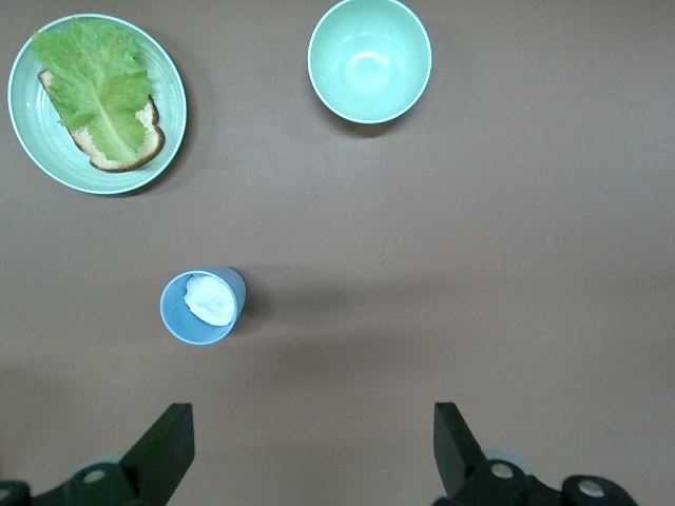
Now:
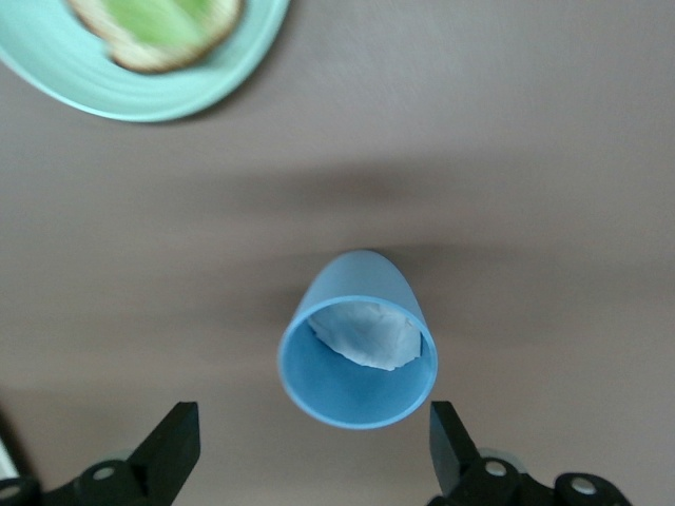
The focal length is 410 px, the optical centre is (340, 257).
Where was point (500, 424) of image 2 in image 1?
[314, 384]
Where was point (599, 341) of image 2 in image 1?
[364, 325]
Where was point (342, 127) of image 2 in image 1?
[212, 201]
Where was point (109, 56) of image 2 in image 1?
[91, 163]
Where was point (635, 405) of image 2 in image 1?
[393, 368]
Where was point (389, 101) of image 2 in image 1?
[237, 190]
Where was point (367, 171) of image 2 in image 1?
[226, 225]
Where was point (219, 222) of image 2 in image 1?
[142, 252]
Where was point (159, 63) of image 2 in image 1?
[117, 167]
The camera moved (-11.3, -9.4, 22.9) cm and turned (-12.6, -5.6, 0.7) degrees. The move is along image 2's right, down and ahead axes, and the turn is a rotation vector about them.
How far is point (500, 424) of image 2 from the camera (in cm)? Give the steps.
Match in image 1: (314, 384)
Lens distortion: small
Without the rotation = (314, 384) rotated by (12.6, 5.6, -0.7) degrees = (355, 290)
Disparity in x = 355 − 500 = -145 px
Pixels from centre = 355 − 340 = 15 px
Depth = (focal length × move right − pixels from centre × move ahead) / disparity = (410 × (-11.3) − 15 × 22.9) / (-145) = (-4633 − 343.5) / (-145) = -4976.5 / (-145) = 34.3 cm
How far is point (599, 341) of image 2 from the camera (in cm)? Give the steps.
Match in image 1: (364, 325)
Lens distortion: small
Without the rotation = (364, 325) rotated by (12.6, 5.6, -0.7) degrees = (404, 234)
Disparity in x = 404 − 599 = -195 px
Pixels from centre = 404 − 340 = 64 px
Depth = (focal length × move right − pixels from centre × move ahead) / disparity = (410 × (-11.3) − 64 × 22.9) / (-195) = (-4633 − 1465.6) / (-195) = -6098.6 / (-195) = 31.3 cm
